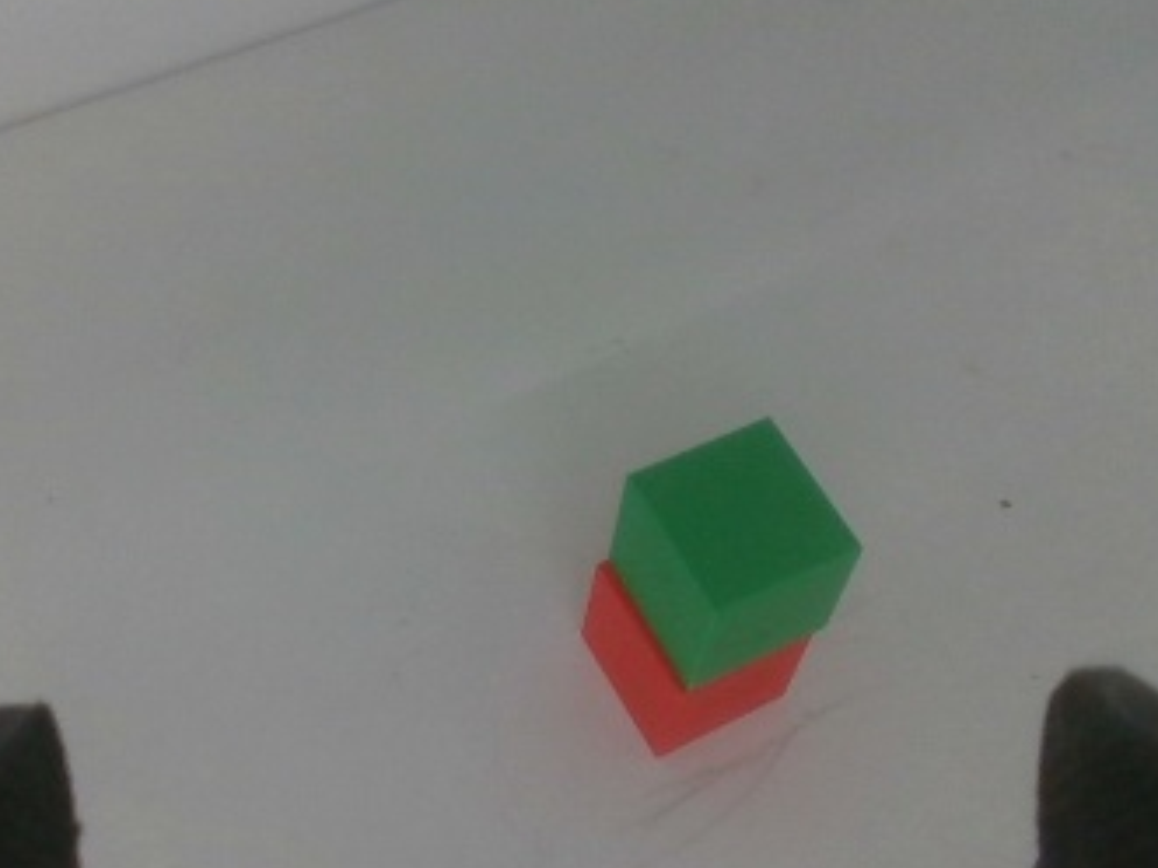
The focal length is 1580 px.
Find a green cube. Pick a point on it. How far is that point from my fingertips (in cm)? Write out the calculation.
Where the fingertips would meet: pixel (584, 794), depth: about 11.9 cm
Green cube: pixel (732, 544), depth: about 43.7 cm
Ahead = object depth - fingertip depth = 43.7 - 11.9 = 31.8 cm
Right of the fingertips: about 5.1 cm
Down from the fingertips: about 0.8 cm
Total distance = sqrt(ahead^2 + right^2 + down^2) = sqrt(31.8^2 + 5.1^2 + 0.8^2) = 32.2 cm
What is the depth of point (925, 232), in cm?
65.0
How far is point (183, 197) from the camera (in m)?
0.656
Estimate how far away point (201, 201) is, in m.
0.655
